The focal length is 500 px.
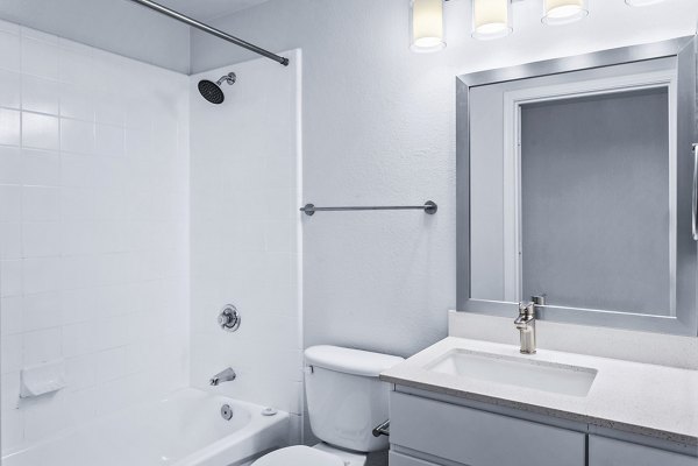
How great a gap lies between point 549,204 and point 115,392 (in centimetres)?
205

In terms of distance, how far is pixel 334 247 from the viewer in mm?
2211

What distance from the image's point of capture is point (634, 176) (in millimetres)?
1554

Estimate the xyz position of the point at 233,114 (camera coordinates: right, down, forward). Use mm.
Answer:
(-576, -587, 2502)

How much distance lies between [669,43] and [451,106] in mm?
697

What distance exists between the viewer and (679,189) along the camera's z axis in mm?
1493

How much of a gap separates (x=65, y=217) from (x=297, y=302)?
105 cm

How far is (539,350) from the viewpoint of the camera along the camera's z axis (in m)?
1.70

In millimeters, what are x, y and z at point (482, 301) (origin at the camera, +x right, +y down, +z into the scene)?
(483, 247, 1823)

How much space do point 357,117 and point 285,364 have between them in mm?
1172

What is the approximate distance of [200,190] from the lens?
264cm

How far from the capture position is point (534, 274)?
1.73 metres

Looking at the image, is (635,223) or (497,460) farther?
(635,223)

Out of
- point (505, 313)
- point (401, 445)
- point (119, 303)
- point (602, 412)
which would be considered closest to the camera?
point (602, 412)

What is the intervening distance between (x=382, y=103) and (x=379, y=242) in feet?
1.88

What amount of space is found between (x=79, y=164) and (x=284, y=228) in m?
0.93

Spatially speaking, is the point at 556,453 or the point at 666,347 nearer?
the point at 556,453

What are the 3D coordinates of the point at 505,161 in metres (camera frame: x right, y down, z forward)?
(0.55, -0.25, 1.78)

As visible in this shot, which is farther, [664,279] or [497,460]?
[664,279]

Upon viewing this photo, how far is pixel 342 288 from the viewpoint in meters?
2.19

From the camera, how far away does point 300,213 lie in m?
2.30

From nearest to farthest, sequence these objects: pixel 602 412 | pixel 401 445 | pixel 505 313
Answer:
1. pixel 602 412
2. pixel 401 445
3. pixel 505 313

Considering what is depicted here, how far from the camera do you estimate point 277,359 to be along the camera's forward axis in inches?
93.5
